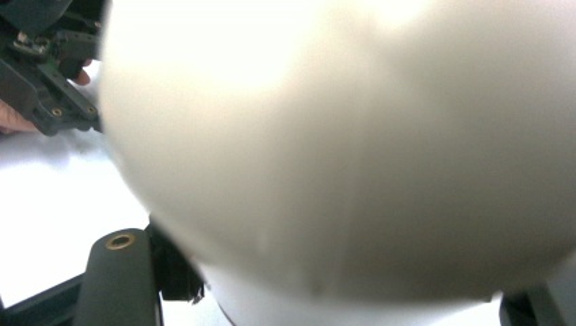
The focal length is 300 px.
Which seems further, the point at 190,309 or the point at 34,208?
the point at 34,208

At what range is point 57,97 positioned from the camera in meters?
0.208

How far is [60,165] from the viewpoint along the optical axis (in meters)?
0.243

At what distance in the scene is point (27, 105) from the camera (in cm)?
19.4

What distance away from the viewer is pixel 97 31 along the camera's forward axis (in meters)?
0.265

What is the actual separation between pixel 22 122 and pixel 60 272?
0.372 feet

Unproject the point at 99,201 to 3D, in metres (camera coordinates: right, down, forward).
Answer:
(-0.140, 0.029, 0.219)

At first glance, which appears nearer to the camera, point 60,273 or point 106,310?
point 106,310

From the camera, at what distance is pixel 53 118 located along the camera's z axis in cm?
19.3

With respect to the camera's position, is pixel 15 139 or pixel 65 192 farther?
pixel 15 139

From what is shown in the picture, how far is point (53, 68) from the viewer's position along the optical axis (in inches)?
8.34

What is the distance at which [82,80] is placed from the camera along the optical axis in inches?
11.05

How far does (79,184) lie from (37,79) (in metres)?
0.080

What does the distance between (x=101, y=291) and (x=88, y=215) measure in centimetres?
19.4

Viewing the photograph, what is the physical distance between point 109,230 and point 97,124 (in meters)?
0.079

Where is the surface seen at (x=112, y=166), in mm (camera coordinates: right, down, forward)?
(-144, 3, 241)

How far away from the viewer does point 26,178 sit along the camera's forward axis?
234mm

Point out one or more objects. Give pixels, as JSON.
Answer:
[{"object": "cream bottle", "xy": [340, 136]}]
